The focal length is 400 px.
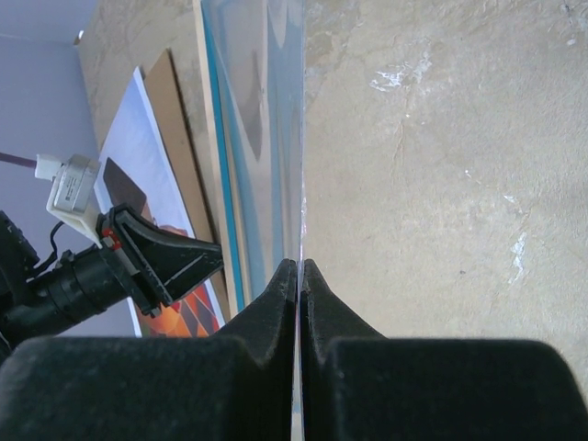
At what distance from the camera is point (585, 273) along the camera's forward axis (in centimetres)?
19.1

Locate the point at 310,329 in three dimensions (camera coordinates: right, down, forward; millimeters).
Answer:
(4, 23, 83)

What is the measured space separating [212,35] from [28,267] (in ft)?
0.878

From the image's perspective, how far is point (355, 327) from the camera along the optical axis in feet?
0.276

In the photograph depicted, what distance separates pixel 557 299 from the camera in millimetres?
202

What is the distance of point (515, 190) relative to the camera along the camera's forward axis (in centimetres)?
21.0

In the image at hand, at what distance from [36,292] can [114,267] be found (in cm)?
6.9

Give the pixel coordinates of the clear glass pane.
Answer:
(264, 111)

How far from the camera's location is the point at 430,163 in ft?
0.804

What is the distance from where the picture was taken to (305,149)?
0.325 meters

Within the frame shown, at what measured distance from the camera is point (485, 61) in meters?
0.213

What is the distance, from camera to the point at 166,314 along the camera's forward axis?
578mm

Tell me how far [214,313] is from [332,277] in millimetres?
204

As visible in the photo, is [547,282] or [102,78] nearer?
[547,282]

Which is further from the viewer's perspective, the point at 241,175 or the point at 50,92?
the point at 50,92

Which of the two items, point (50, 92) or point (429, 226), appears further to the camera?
point (50, 92)

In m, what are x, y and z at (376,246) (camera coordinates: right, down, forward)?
(0.059, 0.019, 0.285)

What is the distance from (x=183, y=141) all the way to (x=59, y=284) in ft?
0.674
